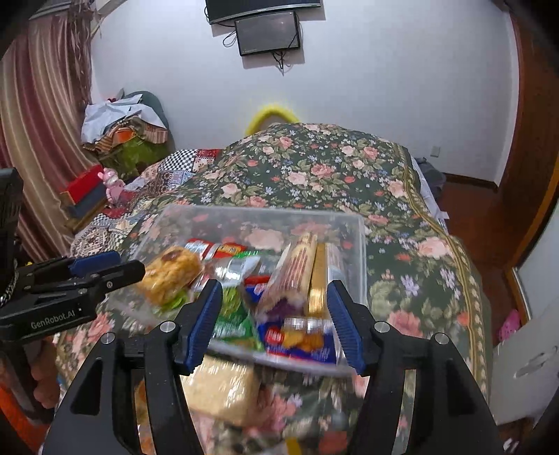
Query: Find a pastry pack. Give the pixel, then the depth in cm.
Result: column 171, row 276, 20.6 cm
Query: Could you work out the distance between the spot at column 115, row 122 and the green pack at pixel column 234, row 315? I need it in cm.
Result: 169.6 cm
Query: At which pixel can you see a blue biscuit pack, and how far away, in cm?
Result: column 300, row 341, 16.9 cm
